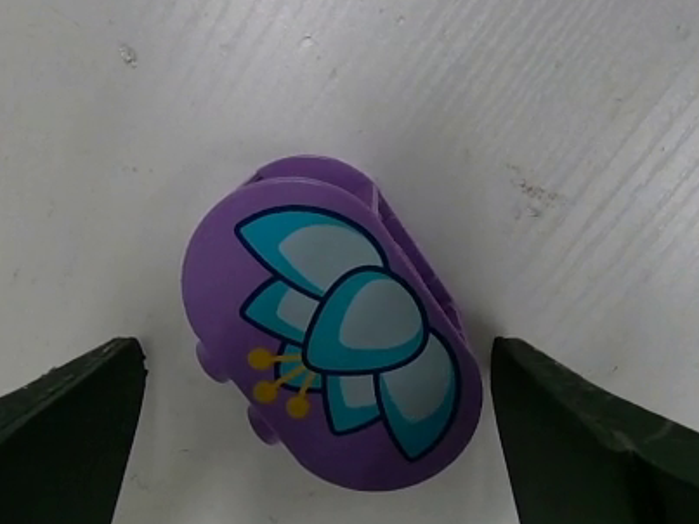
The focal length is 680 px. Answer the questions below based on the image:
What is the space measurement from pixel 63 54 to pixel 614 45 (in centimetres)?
10.8

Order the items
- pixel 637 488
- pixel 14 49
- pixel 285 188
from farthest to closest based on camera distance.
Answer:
pixel 14 49
pixel 285 188
pixel 637 488

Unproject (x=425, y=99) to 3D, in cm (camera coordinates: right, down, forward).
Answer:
(1.5, -3.2, 13.4)

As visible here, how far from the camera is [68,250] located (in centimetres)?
14.5

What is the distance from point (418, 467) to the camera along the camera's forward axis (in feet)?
0.396

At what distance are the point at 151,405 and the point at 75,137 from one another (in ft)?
0.202

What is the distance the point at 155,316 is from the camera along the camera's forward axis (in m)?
0.149

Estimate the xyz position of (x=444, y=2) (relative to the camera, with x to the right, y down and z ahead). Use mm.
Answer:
(18, -49, 129)

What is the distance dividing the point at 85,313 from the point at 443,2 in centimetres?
9.9

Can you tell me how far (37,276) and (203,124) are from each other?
2.00 inches

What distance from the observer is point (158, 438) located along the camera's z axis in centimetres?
15.7

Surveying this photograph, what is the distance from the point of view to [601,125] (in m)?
0.135

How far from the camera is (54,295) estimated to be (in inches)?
5.83

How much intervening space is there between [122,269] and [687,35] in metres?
0.123

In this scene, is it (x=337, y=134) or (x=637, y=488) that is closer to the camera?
(x=637, y=488)

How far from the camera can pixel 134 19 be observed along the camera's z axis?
0.132m

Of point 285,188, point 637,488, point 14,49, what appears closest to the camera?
point 637,488

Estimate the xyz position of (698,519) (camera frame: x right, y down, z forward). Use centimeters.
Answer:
(3.4, 2.5, 6.5)

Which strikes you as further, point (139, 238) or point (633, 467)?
point (139, 238)

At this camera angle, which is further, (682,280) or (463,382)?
(682,280)

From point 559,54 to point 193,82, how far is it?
71mm

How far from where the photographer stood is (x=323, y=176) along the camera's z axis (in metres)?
0.132

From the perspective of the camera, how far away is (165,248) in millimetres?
144
